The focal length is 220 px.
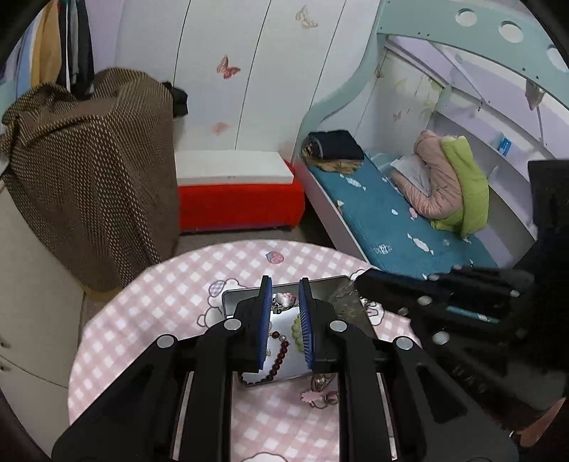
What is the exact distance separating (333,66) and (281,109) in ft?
1.362

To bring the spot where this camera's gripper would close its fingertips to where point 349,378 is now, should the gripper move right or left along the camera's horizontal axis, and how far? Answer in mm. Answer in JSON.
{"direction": "right", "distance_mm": 20}

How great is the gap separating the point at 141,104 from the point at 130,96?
0.160ft

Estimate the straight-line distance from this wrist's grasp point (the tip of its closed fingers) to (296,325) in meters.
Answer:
0.145

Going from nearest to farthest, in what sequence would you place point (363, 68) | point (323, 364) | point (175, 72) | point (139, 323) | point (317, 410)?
point (323, 364), point (317, 410), point (139, 323), point (175, 72), point (363, 68)

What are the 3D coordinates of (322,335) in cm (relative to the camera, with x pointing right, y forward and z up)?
(1.4, 7.5, -4.1)

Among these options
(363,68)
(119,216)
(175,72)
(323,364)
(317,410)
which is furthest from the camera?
(363,68)

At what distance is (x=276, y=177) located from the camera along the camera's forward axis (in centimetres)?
109.5

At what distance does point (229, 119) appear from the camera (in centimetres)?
108.2

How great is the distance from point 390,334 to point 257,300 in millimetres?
263

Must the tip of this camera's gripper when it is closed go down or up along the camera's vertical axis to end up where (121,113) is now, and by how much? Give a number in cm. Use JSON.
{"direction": "up", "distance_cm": 30.9}

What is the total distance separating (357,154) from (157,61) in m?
1.225

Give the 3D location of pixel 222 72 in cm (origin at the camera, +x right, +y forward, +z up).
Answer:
(-31.8, 87.3, 79.9)

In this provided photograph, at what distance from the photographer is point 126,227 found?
464 millimetres

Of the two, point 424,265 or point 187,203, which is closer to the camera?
point 424,265

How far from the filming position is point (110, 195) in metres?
0.391

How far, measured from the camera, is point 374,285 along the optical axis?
0.122 m

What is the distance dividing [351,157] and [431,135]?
1.854ft

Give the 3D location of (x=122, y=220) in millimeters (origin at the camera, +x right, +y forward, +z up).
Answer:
(-416, 444, 22)

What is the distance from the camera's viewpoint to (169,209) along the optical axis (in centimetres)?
78.7

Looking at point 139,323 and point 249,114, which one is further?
point 249,114

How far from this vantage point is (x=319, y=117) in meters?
1.197

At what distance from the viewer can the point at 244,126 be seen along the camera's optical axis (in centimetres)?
114.0

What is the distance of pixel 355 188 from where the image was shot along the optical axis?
110.9cm

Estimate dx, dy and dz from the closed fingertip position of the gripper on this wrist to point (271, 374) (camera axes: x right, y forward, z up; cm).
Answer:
(-1.4, 6.9, -12.4)

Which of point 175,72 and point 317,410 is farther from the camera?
point 175,72

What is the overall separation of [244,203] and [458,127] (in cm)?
166.7
